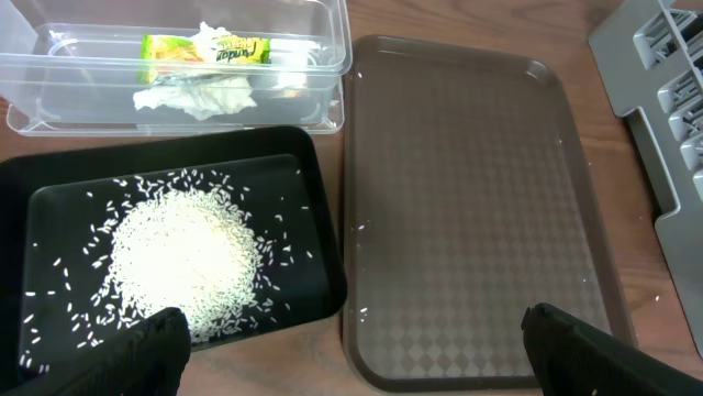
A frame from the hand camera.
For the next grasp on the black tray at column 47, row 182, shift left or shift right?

left

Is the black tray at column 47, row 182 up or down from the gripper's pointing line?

down

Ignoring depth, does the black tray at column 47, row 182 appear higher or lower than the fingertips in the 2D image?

higher

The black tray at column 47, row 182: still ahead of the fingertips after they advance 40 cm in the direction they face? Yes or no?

no

